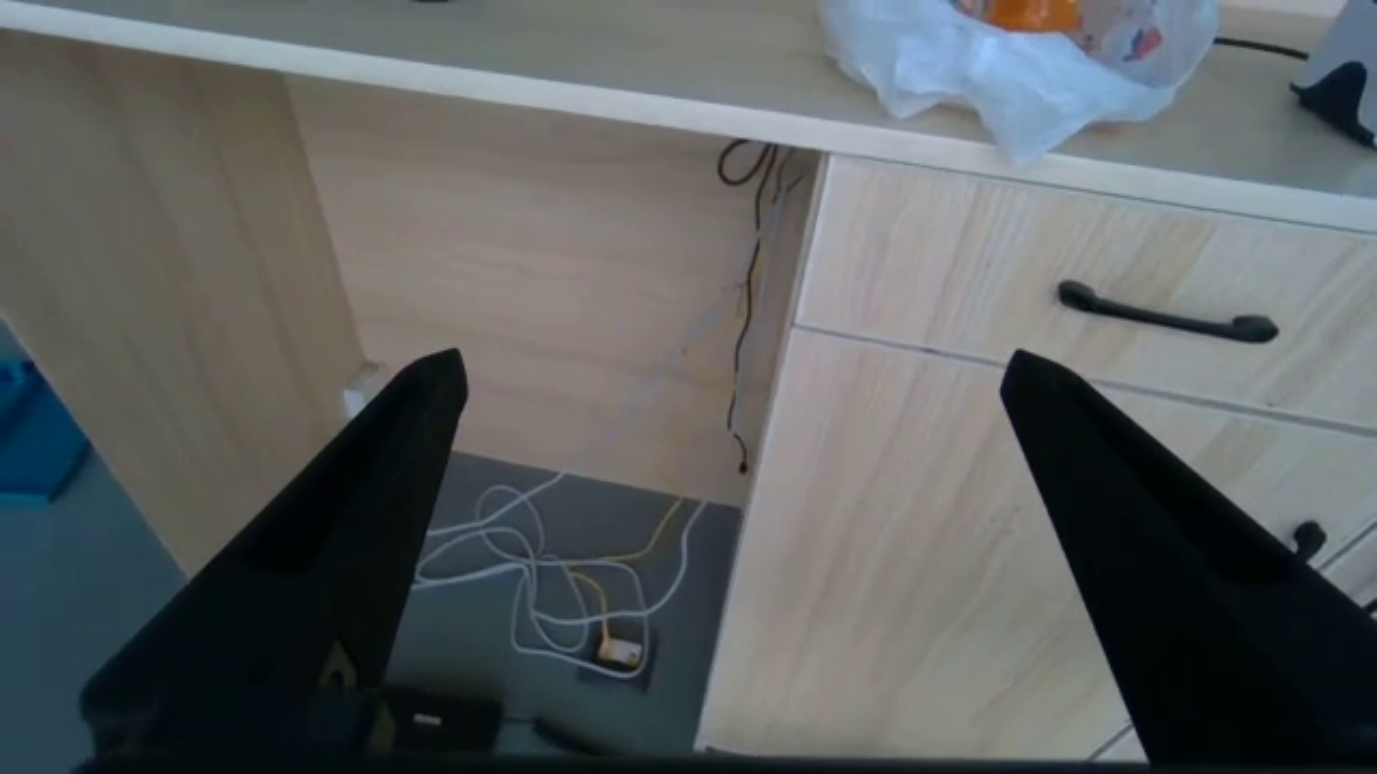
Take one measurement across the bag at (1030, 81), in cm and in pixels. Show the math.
Real size ≈ 19.3 cm
Opposite edges: (861, 81), (1182, 81)
Apparent size = 1182 - 861 = 321 px
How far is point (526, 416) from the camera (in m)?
1.38
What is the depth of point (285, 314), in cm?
112.2
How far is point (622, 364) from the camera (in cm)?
124.1
